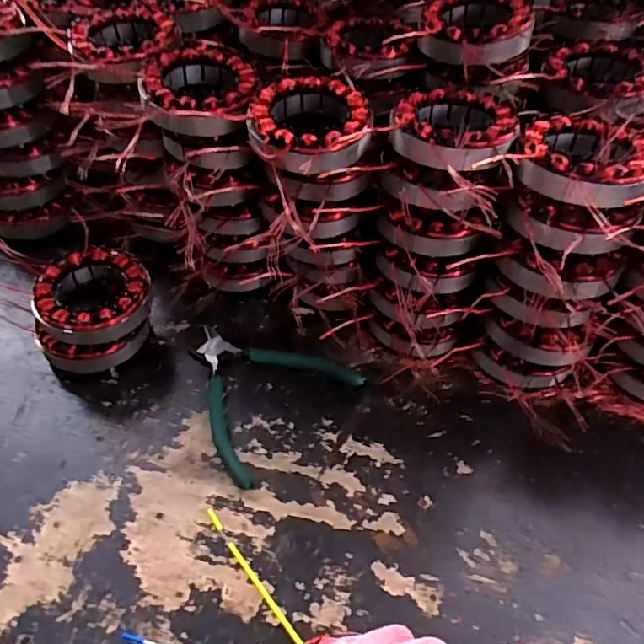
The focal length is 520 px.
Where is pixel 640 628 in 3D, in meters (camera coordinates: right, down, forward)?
(0.193, 0.186, 0.317)

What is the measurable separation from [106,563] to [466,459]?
0.258 metres

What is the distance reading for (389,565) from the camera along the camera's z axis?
33.9 cm

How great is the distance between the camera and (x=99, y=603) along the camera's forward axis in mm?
319

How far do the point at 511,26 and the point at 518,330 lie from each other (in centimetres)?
23.0

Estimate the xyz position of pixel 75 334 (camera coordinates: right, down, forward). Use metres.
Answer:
(-0.185, 0.009, 0.392)

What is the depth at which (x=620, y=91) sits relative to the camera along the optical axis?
390 mm

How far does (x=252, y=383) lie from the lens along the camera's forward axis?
43.4 centimetres

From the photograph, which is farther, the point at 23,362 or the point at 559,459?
the point at 23,362

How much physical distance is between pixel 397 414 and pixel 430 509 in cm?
7.8

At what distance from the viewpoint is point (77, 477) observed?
0.372 metres

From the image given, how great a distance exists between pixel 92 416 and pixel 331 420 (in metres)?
0.187

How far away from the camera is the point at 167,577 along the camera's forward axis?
33.1 cm

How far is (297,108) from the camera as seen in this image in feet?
1.275

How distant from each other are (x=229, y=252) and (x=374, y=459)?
8.49 inches

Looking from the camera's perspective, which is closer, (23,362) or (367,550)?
(367,550)

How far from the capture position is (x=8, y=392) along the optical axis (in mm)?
421

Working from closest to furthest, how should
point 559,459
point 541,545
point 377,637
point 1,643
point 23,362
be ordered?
point 377,637 → point 1,643 → point 541,545 → point 559,459 → point 23,362

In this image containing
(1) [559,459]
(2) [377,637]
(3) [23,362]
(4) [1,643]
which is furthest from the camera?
(3) [23,362]

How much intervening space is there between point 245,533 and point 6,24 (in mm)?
445

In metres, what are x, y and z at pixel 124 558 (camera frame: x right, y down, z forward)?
(-0.127, 0.152, 0.337)

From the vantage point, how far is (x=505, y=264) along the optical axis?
1.214 ft

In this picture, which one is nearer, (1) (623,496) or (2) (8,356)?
(1) (623,496)
